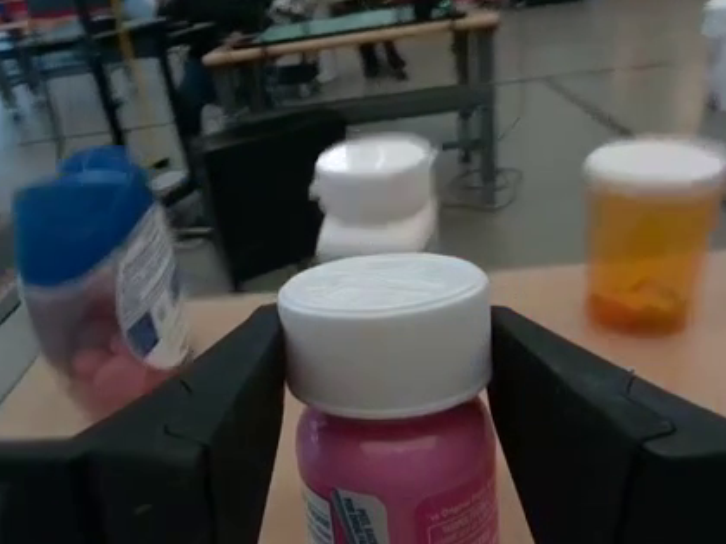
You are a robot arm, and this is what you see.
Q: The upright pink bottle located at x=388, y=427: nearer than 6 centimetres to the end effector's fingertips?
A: Yes
